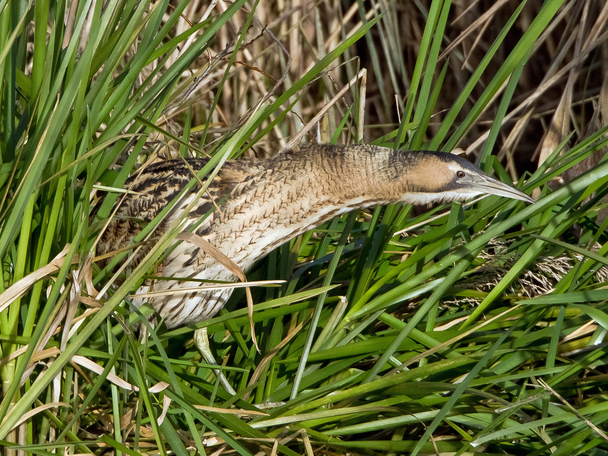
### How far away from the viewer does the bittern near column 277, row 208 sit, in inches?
approx. 37.6 in

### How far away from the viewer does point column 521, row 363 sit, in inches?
approx. 35.5 in

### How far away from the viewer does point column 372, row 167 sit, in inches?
approx. 37.5 in

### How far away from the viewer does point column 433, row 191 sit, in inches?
approx. 37.7 in

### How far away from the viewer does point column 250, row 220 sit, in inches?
approx. 37.8 in

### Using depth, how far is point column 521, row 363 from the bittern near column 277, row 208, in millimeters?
approx. 299 mm

